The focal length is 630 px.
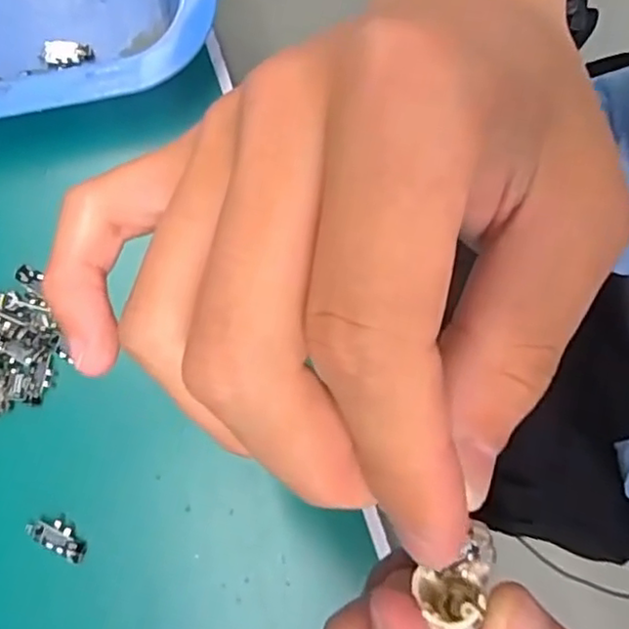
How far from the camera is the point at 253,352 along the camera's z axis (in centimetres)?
10.1

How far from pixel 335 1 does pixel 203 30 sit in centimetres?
90.9

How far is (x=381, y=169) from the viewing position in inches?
3.70

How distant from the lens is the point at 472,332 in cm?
12.3

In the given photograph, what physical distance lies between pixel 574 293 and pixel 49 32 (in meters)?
0.281

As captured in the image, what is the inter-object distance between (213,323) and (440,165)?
4.3cm

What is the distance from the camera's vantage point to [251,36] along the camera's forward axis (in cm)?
103.0

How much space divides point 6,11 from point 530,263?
0.970 ft

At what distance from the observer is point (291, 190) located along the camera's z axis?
103 millimetres

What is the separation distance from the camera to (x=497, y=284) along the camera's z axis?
0.405 feet

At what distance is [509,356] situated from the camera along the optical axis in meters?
0.121

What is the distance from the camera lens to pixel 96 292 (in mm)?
132

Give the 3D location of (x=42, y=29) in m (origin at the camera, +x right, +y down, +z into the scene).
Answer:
(-0.138, -0.144, 0.287)

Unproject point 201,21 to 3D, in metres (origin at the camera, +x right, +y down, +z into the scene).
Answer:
(-0.052, -0.134, 0.266)

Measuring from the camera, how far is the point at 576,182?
121mm

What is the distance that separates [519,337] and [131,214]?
8.3 centimetres

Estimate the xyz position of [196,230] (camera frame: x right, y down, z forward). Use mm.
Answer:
(-23, -17, 118)
